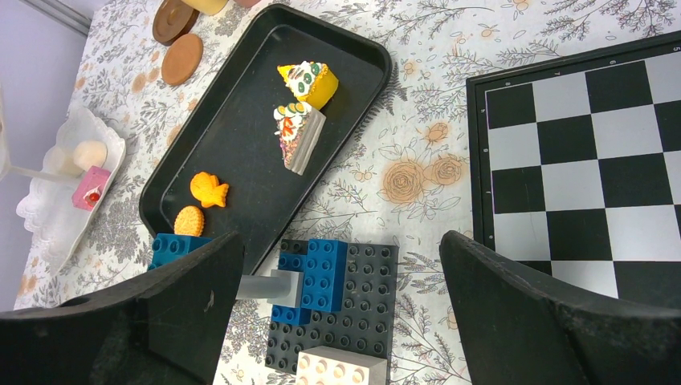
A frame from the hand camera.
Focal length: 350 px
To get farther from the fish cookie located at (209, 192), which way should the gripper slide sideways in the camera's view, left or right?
right
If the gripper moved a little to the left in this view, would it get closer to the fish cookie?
yes
